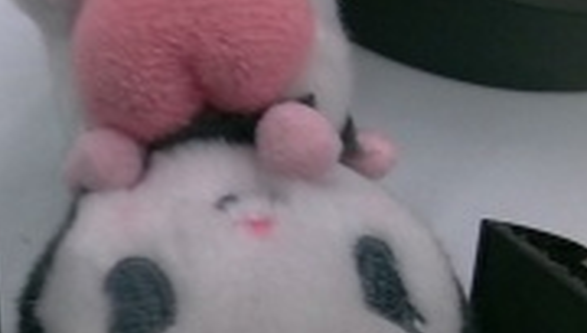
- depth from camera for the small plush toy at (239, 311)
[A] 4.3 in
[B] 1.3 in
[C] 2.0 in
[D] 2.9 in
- D
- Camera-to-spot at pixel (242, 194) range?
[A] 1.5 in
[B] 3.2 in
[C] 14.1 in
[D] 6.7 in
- B
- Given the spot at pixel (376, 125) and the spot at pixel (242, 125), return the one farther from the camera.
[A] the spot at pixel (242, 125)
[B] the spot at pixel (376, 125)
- B
